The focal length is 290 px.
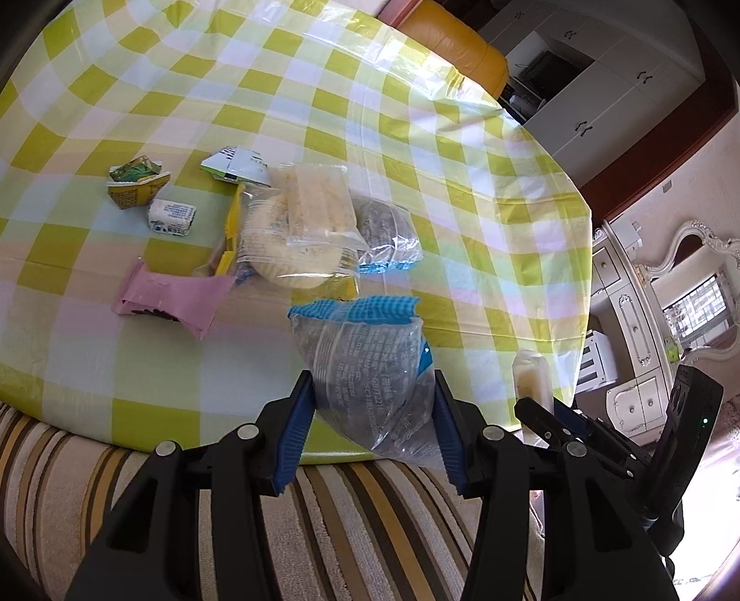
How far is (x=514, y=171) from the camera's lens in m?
0.465

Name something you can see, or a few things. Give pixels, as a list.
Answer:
- clear blue-edged snack bag (366, 365)

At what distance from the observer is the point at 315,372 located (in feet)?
0.362

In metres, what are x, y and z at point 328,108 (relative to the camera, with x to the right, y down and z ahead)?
(-0.060, -0.280, 0.348)

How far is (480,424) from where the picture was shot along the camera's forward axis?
0.264 feet

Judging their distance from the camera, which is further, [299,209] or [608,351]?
[608,351]

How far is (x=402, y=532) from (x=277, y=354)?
0.434 ft

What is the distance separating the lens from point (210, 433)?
0.130 metres

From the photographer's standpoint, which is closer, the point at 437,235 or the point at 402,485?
the point at 402,485

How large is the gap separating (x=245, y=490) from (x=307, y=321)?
80mm

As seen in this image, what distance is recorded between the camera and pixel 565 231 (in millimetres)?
398

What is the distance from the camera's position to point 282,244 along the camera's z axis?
0.165 m

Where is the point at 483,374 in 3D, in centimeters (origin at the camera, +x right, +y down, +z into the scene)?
(11.4, 7.5, 26.7)

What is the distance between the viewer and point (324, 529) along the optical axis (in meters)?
0.107

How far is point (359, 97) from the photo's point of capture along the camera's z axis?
0.387 m

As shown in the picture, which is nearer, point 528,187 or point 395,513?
point 395,513

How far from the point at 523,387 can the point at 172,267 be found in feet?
0.874

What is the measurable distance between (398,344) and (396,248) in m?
0.146
